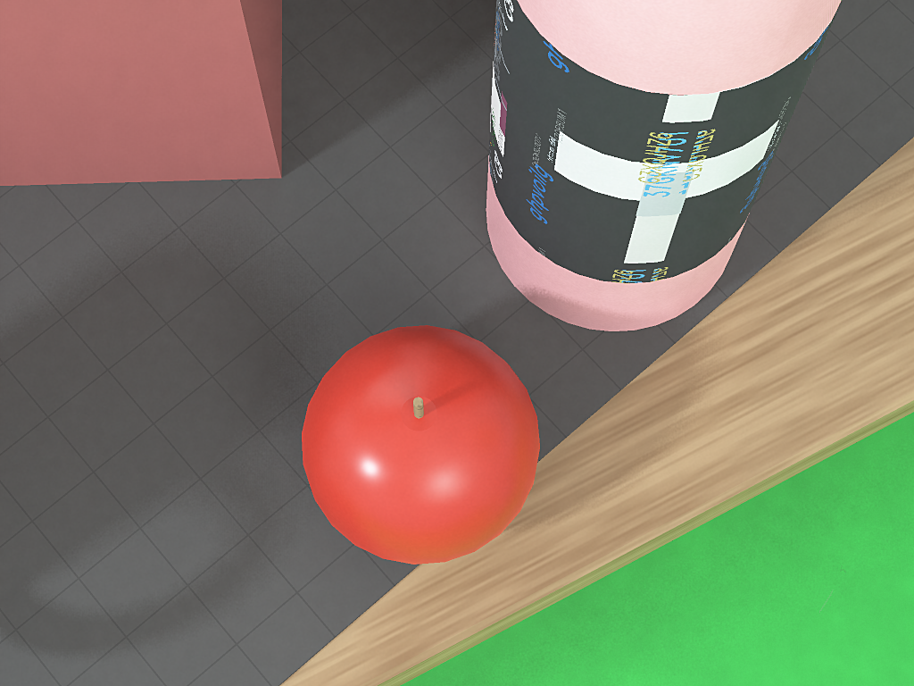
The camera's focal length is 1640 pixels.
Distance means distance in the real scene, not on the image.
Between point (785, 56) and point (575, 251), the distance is 10.7 centimeters.
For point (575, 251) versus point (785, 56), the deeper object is point (575, 251).
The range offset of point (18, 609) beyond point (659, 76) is 12.2 centimeters.
